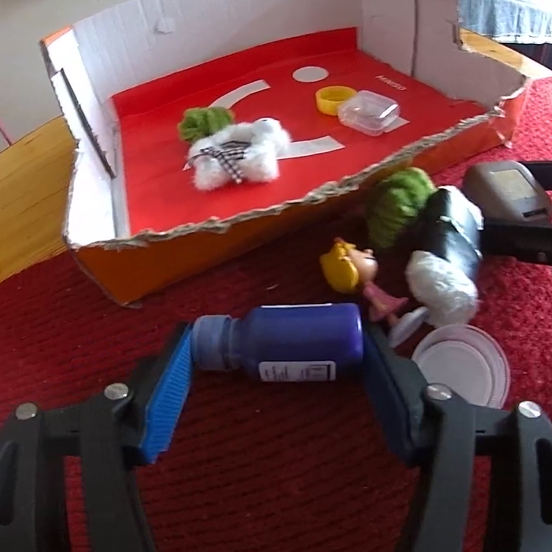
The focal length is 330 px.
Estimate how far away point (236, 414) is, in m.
0.109
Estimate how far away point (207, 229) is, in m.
0.110
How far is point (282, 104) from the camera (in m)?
0.243
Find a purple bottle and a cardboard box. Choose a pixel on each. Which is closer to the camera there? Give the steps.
Purple bottle: pixel (280, 342), depth ≈ 10.0 cm
Cardboard box: pixel (232, 40), depth ≈ 26.0 cm
Comparison: 10.0 < 26.0
Closer: purple bottle
